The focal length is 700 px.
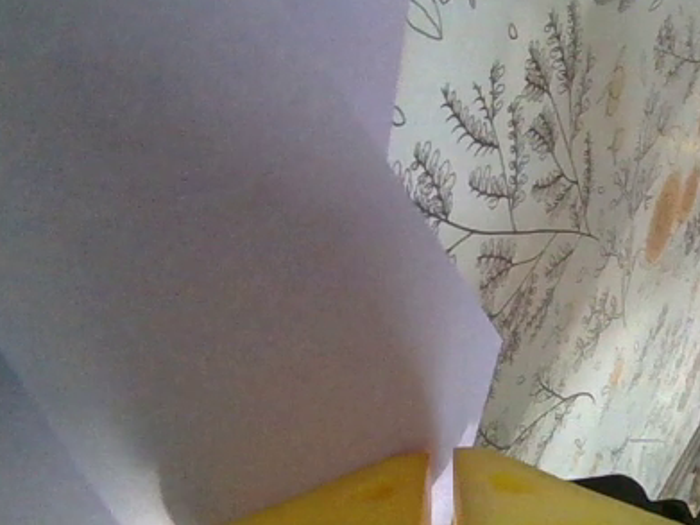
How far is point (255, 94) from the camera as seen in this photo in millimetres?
79

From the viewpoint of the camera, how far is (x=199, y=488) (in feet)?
0.28

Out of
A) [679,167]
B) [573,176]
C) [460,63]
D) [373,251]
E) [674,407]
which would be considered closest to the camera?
[373,251]

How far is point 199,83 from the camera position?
0.07 metres

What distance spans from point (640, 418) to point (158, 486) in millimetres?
328

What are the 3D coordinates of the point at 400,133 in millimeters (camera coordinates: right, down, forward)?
(8, -21, 110)

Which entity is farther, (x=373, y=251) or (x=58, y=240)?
(x=373, y=251)

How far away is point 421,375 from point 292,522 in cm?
2.7

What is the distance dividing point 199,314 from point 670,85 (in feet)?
0.67

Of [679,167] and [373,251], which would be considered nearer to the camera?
[373,251]

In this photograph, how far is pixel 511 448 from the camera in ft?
0.66

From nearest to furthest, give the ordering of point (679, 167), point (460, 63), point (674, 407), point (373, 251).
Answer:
point (373, 251), point (460, 63), point (679, 167), point (674, 407)

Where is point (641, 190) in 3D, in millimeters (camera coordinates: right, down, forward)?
(102, -25, 234)

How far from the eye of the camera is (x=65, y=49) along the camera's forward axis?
0.209ft

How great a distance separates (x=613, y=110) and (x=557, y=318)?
0.06m

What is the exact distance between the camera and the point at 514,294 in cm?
16.9

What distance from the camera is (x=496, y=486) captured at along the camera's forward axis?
7.9 cm

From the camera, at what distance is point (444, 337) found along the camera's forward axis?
0.10 metres

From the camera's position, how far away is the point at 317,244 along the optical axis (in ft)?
0.28

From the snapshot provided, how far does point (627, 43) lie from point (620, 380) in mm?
161

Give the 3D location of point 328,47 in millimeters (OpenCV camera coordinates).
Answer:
(-3, -28, 90)

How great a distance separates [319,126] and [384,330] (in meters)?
0.03
